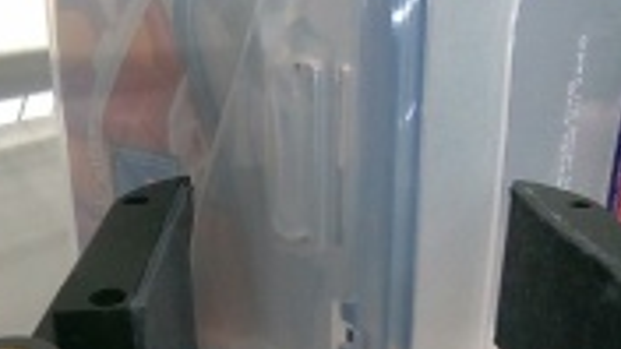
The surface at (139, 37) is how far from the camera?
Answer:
It's 0.136 metres away.
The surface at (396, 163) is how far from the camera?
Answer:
It's 0.102 metres away.
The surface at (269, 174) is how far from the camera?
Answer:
It's 0.115 metres away.
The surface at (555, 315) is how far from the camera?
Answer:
It's 0.096 metres away.
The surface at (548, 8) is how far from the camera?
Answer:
It's 0.153 metres away.
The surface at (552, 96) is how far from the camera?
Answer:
It's 0.164 metres away.
